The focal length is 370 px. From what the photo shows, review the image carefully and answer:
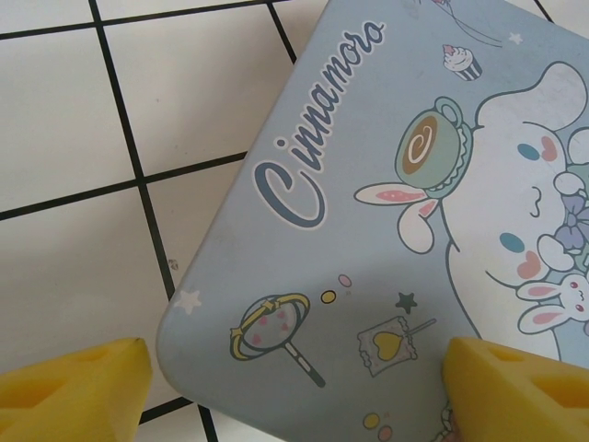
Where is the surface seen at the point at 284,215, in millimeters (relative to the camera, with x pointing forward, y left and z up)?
(95, 2, 2)

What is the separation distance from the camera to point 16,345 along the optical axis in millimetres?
144

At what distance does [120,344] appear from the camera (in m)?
0.085

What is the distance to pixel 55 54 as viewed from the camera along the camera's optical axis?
189 mm

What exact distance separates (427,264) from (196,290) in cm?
6.1

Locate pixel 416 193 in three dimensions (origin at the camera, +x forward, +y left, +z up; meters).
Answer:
(0.106, -0.036, 0.009)

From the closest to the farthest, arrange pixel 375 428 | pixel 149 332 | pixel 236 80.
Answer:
pixel 375 428 → pixel 149 332 → pixel 236 80

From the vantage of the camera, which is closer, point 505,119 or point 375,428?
point 375,428

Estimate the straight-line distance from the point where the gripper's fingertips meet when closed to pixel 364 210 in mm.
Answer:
42

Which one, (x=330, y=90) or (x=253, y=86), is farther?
(x=253, y=86)

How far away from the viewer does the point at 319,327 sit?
0.088m

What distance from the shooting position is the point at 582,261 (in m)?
0.109

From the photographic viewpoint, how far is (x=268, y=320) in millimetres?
86

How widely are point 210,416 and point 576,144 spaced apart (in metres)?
0.170

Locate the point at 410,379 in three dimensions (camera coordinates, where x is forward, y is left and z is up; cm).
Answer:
(8.9, -2.9, -3.9)

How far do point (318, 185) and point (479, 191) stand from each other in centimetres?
5.1

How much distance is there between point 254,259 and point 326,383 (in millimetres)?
34

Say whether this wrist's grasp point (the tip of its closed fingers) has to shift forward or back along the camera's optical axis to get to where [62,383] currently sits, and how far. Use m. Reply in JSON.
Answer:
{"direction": "back", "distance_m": 0.024}

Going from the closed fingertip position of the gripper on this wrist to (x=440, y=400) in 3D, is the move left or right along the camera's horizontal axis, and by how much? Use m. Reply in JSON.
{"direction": "right", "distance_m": 0.035}

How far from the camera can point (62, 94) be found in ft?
0.597

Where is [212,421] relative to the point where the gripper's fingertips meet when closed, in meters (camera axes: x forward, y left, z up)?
(0.052, 0.034, -0.046)

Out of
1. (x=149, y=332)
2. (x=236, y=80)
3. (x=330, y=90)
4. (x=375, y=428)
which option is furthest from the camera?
(x=236, y=80)

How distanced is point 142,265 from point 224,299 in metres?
0.091

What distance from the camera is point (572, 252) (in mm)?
109

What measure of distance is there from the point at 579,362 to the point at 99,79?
0.230 m

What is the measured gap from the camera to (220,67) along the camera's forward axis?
20.3cm

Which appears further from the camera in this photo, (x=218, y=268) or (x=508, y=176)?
(x=508, y=176)
